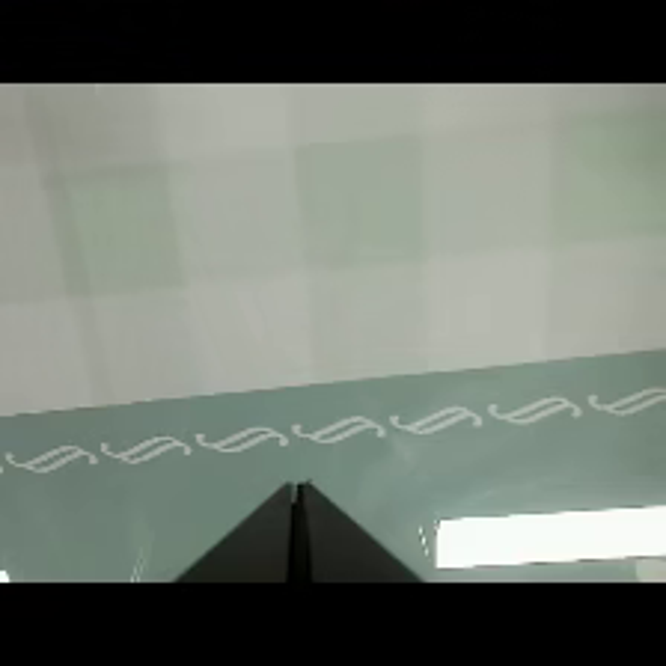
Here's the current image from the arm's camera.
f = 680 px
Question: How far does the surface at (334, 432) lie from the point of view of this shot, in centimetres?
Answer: 26.2 cm

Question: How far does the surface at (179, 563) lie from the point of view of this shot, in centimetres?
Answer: 28.4 cm

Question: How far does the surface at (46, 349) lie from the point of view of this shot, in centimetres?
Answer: 24.7 cm

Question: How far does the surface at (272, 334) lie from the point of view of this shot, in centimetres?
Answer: 24.7 cm

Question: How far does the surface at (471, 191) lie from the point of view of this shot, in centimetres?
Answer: 23.0 cm

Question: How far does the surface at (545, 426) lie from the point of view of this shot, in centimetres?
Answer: 26.4 cm

